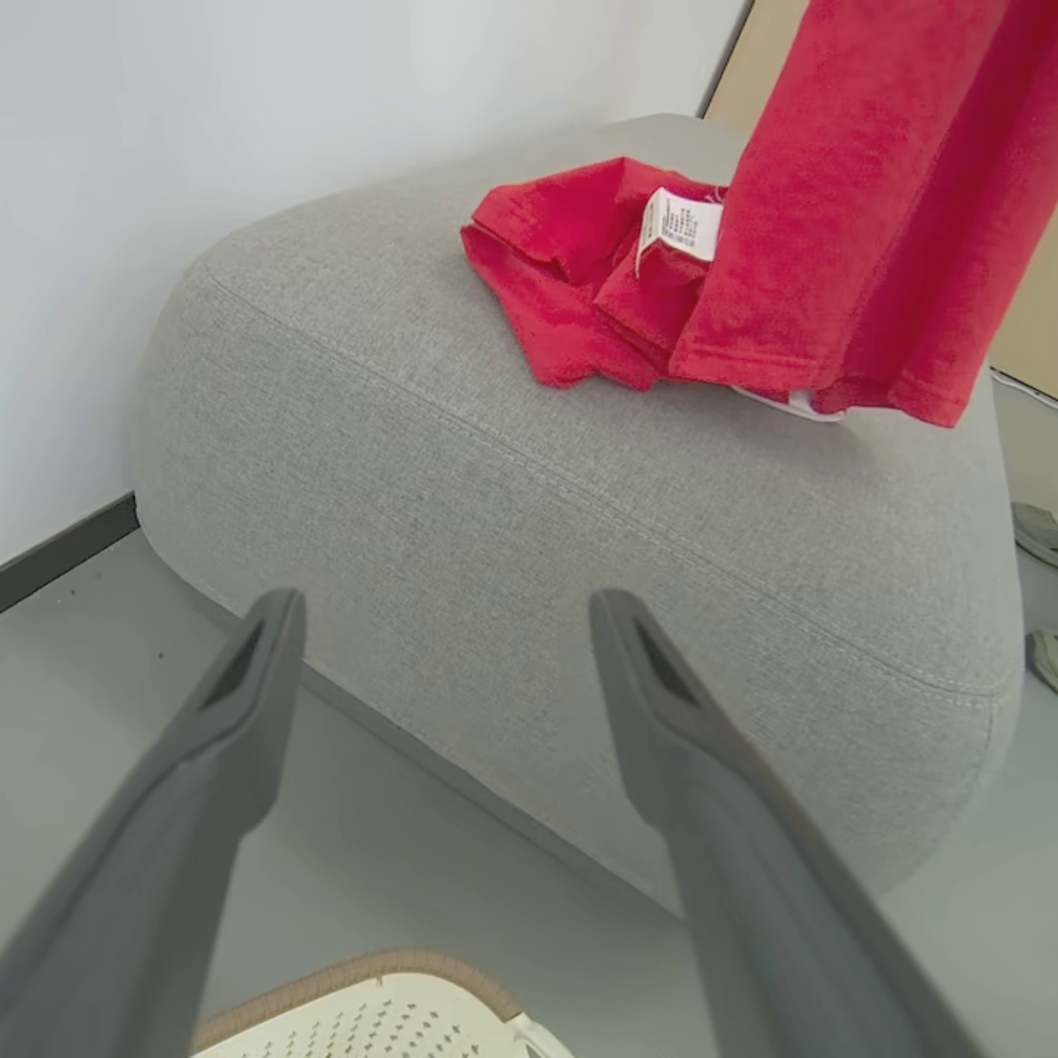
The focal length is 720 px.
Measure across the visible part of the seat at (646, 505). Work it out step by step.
Actual span ≈ 49.3 cm
Edge pixels: (278, 215), (992, 778)
Span in pixels = √((992 − 278)² + (778 − 215)²) = 909 px
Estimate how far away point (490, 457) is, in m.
0.358
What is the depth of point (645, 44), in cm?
108.4
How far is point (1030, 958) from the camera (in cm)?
59.0
